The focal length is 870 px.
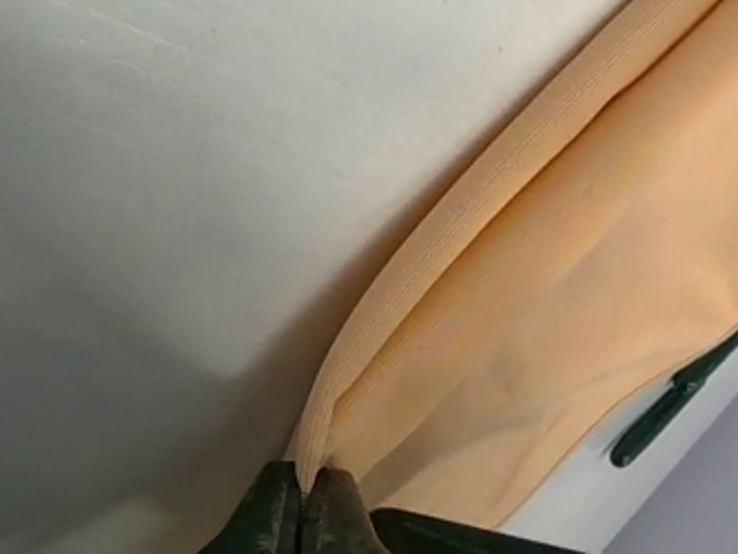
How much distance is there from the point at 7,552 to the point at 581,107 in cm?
11.9

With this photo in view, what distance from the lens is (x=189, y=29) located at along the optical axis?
0.300 ft

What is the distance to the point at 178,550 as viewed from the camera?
16.1cm

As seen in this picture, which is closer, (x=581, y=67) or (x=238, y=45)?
(x=238, y=45)

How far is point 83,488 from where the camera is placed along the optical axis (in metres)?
0.13

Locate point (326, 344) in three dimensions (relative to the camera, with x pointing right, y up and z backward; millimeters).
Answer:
(-8, -12, -153)

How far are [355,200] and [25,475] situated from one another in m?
0.06

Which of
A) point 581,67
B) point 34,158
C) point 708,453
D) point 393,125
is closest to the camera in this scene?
point 34,158

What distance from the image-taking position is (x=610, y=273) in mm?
222

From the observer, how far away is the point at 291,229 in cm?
12.5

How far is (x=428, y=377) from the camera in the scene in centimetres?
16.7

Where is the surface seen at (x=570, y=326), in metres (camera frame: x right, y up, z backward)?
(0.052, -0.013, -0.226)

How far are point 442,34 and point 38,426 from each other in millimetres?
76

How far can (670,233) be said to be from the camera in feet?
0.75

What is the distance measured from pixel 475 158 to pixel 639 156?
4.0 cm

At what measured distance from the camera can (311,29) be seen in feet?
0.34

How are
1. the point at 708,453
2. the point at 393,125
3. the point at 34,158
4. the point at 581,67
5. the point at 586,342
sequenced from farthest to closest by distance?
1. the point at 708,453
2. the point at 586,342
3. the point at 581,67
4. the point at 393,125
5. the point at 34,158

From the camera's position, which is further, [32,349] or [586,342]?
[586,342]

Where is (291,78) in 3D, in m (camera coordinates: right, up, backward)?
(-0.009, 0.023, -0.107)

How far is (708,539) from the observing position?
79.4cm

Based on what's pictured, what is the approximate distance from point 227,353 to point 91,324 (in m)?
0.03

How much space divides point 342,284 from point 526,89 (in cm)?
4.5

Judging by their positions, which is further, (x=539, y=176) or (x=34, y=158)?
(x=539, y=176)
